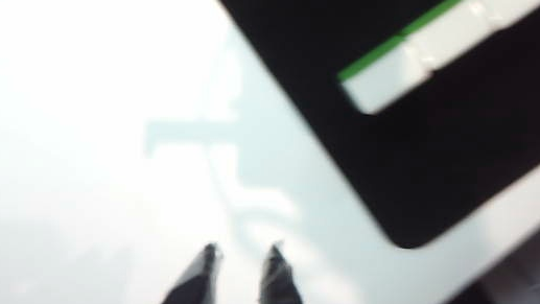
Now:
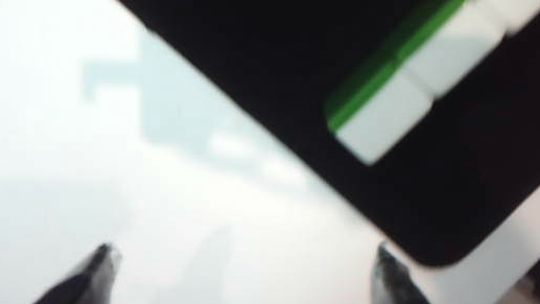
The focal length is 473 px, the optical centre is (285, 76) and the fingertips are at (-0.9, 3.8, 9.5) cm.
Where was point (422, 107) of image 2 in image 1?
[419, 74]
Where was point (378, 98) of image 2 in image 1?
[385, 60]
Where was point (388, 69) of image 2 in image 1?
[395, 40]
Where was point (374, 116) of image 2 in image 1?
[379, 73]
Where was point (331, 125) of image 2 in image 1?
[340, 76]
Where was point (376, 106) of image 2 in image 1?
[382, 65]
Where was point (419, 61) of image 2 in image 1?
[422, 37]
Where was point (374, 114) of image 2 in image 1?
[379, 72]
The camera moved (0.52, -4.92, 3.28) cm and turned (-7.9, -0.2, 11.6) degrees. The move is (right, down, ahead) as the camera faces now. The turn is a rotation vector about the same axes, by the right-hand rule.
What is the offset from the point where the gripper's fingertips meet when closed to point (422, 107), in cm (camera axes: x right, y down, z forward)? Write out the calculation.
Match in image 1: (419, 74)
Lens distortion: small
Without the rotation = (419, 74) rotated by (7.9, 0.2, -11.6) degrees = (413, -19)
Shift in y = -19 - 107 = -126 px
Pixels from centre = -19 - 76 = -95 px
Depth = (focal length * move down - pixels from centre * move ahead) / shift = (473 * (-4.92) - (-95) * 3.28) / (-126) = (-2327.16 - (-311.6)) / (-126) = -2015.56 / (-126) = 16.0 cm
Right of the camera = (x - centre x) * depth / focal length = (422 - 285) * 16.0 / 473 = 4.6 cm
Down from the camera = (y - centre y) * depth / focal length = (107 - 76) * 16.0 / 473 = 1.0 cm
Offset = (right, down, depth) - fingertips = (4.6, 1.0, 16.0) - (-0.9, 3.8, 9.5) = (5.5, -2.8, 6.5) cm
Would the fingertips close on that exact spot? no
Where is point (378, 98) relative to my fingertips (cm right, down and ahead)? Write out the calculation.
Match in image 1: (385, 60)
Lens distortion: small
Without the rotation = (385, 60) rotated by (7.9, 0.2, -11.6) degrees = (376, -26)
Shift in y = -26 - 98 = -124 px
Pixels from centre = -26 - 76 = -102 px
Depth = (focal length * move down - pixels from centre * move ahead) / shift = (473 * (-4.92) - (-102) * 3.28) / (-124) = (-2327.16 - (-334.56)) / (-124) = -1992.6 / (-124) = 16.1 cm
Right of the camera = (x - centre x) * depth / focal length = (378 - 285) * 16.1 / 473 = 3.2 cm
Down from the camera = (y - centre y) * depth / focal length = (98 - 76) * 16.1 / 473 = 0.7 cm
Offset = (right, down, depth) - fingertips = (3.2, 0.7, 16.1) - (-0.9, 3.8, 9.5) = (4.1, -3.1, 6.6) cm
Would the fingertips close on that exact spot? no
